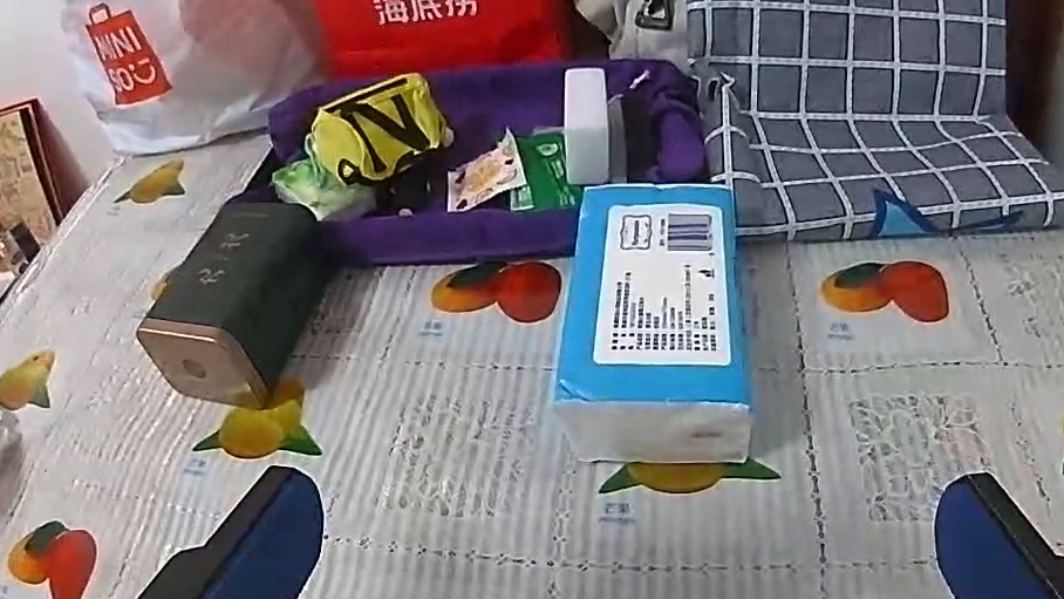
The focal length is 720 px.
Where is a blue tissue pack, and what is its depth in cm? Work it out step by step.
Position in the image: (650, 351)
Edge pixels: (561, 323), (744, 323)
Span in pixels = 744 - 561 = 183 px
True span: about 9.0 cm
Distance = focal length * true span / span in pixels = 720 * 9.0 / 183 = 35.4 cm
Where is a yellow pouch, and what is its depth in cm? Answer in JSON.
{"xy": [390, 123], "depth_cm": 51.6}
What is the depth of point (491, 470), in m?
0.359
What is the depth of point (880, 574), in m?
0.304
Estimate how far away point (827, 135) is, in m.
0.535
